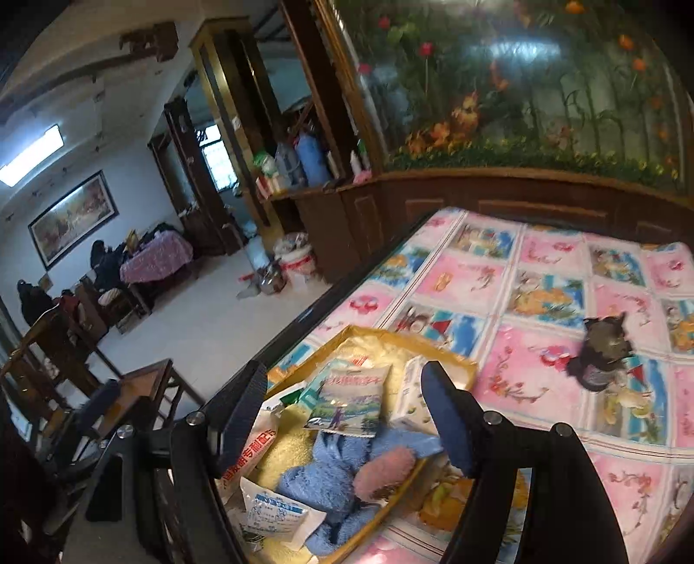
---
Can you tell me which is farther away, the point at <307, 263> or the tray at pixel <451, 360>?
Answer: the point at <307, 263>
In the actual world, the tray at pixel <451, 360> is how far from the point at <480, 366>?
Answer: 0.05 meters
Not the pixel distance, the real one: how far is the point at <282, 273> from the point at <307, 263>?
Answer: 0.34 meters
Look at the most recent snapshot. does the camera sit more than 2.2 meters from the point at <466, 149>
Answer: no
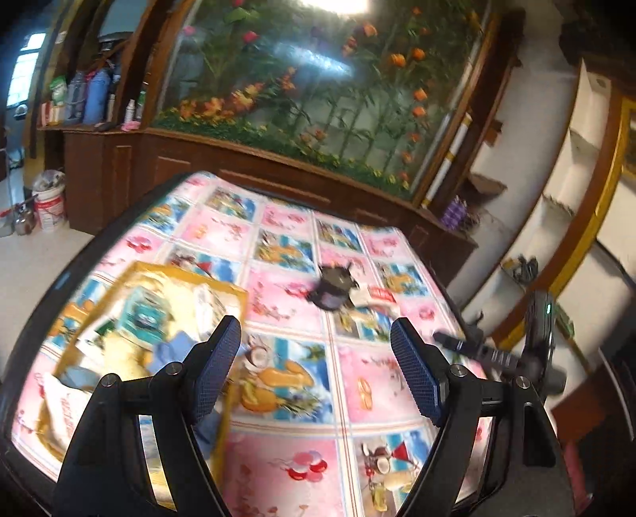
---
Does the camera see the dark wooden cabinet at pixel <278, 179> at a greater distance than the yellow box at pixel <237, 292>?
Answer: yes
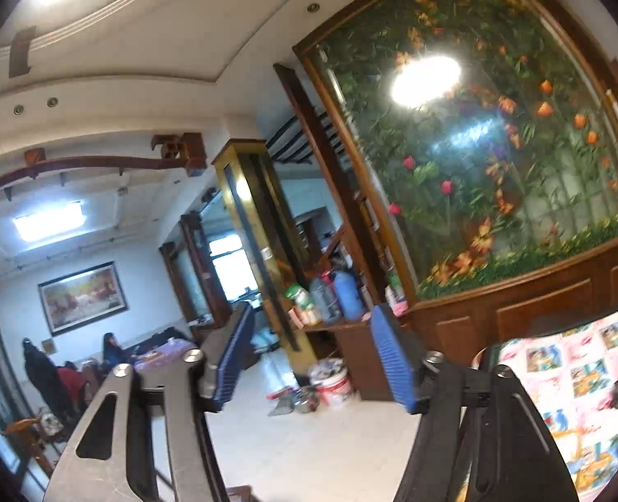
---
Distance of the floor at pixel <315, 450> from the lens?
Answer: 1.33 meters
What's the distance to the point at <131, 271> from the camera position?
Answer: 3.71 meters
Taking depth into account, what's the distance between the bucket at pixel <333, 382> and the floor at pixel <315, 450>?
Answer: 0.56 meters
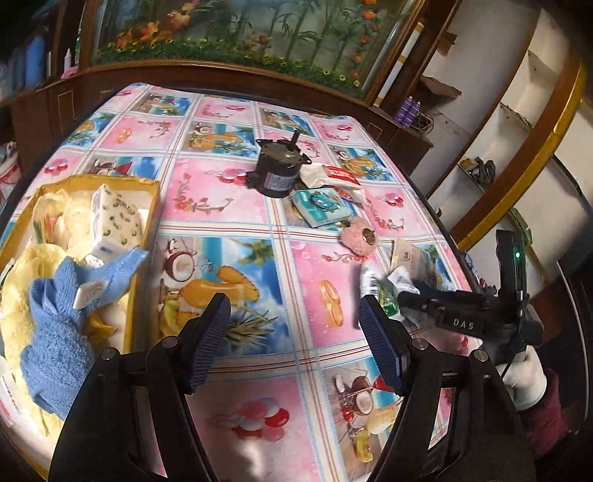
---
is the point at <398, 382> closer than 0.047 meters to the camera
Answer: no
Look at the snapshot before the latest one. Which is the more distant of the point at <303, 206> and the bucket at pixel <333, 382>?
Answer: the point at <303, 206>
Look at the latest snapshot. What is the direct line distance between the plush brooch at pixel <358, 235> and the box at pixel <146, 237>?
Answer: 0.23 meters
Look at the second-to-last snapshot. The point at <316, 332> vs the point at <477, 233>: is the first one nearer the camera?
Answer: no
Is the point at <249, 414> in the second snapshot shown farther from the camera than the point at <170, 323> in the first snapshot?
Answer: no
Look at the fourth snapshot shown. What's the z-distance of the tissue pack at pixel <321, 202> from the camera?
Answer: 0.30 meters
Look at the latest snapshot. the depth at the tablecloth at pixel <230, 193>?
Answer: 0.27 meters
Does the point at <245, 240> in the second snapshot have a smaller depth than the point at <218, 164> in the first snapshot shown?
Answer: yes
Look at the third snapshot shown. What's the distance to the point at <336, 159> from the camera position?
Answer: 1.75 meters
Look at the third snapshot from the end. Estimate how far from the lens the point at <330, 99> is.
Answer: 1.14 meters
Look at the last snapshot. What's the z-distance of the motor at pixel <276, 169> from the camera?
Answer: 0.26 meters
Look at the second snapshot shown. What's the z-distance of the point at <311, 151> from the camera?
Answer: 1.30 meters
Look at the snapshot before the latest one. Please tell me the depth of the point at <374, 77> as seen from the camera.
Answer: 1.31 meters
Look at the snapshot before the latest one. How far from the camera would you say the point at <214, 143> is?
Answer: 2.23 meters
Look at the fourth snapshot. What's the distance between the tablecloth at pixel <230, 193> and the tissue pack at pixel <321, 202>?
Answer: 0.12 meters
